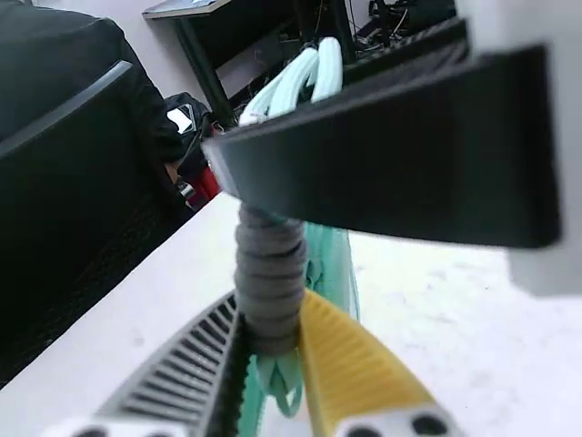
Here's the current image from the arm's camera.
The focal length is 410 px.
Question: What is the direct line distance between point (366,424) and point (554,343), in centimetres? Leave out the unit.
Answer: 28.5

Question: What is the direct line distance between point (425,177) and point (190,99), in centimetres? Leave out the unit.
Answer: 138.7

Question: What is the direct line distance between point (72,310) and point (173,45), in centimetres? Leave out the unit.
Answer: 151.2

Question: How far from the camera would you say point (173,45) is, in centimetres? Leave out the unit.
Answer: 184.1

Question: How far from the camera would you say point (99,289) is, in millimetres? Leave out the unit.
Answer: 671

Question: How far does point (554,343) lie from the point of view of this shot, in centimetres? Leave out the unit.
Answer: 29.4

